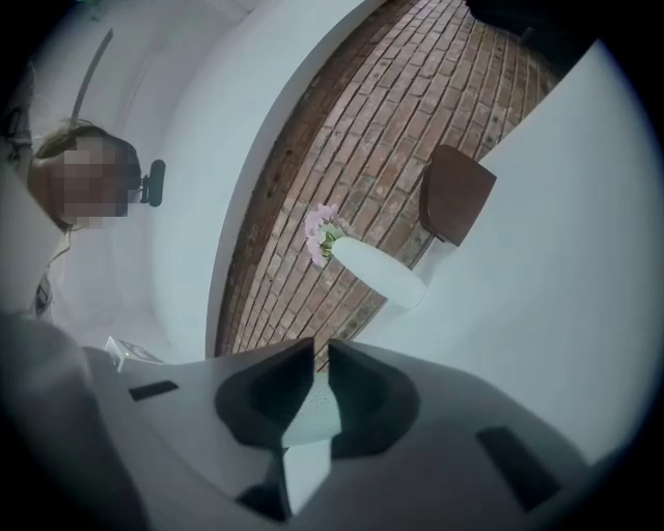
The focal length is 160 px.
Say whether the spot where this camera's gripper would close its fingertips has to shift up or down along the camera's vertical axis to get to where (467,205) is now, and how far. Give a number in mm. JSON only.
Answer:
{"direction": "up", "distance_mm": 155}

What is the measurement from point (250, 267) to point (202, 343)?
763 mm

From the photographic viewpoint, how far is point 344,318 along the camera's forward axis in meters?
0.568

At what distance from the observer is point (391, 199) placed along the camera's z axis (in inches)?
17.30

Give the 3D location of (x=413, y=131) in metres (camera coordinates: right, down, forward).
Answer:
(0.275, -0.423, 0.366)

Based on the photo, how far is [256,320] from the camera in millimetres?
777

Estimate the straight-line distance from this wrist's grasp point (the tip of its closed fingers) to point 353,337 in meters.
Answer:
0.525

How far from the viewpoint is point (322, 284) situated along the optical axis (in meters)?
0.583

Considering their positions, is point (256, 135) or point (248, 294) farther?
point (248, 294)

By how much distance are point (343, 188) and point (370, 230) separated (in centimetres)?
17.0

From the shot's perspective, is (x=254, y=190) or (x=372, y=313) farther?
(x=254, y=190)

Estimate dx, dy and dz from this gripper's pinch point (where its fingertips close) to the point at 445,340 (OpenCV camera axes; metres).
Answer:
(0.139, 0.031, 0.032)

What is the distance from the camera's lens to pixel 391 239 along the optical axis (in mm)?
460

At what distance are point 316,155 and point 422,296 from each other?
0.563 meters

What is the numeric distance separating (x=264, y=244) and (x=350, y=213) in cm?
39.9

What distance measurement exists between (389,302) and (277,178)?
630 mm

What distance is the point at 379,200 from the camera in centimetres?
45.5

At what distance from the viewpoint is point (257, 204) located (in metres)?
0.643

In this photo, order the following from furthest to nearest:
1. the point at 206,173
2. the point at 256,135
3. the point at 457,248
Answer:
the point at 206,173 → the point at 256,135 → the point at 457,248

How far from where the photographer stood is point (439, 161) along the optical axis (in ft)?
0.682

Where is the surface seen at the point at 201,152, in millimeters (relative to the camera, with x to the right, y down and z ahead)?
(-630, -569, 566)

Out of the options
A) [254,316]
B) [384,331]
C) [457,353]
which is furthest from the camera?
[254,316]

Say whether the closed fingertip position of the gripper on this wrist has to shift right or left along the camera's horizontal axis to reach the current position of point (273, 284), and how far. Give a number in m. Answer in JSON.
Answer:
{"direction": "left", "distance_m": 0.230}

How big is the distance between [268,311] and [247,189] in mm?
562

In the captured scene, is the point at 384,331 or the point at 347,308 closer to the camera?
the point at 384,331

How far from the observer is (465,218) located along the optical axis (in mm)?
212

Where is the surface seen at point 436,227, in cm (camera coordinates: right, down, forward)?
(19.4, -6.6, 23.9)
